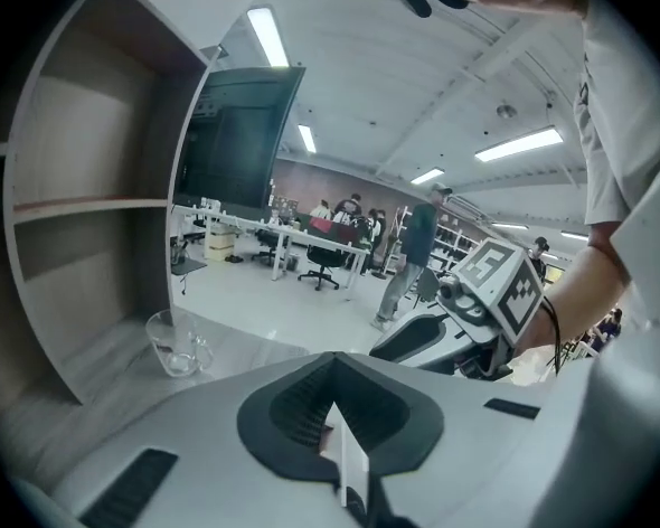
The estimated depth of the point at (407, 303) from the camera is 10 feet.
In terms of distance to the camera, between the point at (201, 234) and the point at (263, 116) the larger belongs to the point at (201, 234).
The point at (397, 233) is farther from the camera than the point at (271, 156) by 13 feet.
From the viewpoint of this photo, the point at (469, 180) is 10 feet away.
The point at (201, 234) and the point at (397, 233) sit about 17 feet from each other.
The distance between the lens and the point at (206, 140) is 2 feet.
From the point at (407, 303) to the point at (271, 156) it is 10 feet.
